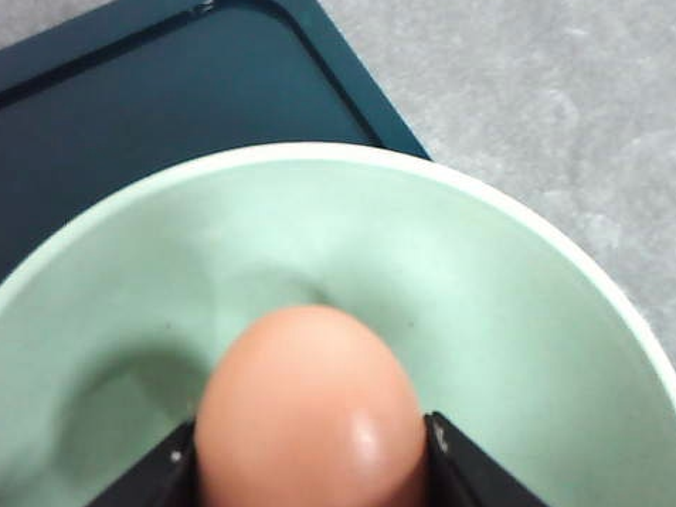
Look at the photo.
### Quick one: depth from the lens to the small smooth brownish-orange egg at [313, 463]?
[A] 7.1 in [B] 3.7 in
B

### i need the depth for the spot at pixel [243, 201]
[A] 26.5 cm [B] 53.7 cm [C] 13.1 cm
C

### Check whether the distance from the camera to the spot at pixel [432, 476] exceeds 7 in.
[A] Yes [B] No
B

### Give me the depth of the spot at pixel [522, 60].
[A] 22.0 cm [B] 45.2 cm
A

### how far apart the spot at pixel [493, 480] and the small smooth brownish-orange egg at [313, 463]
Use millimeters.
28 mm.

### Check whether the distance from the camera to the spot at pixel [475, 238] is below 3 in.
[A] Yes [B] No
B

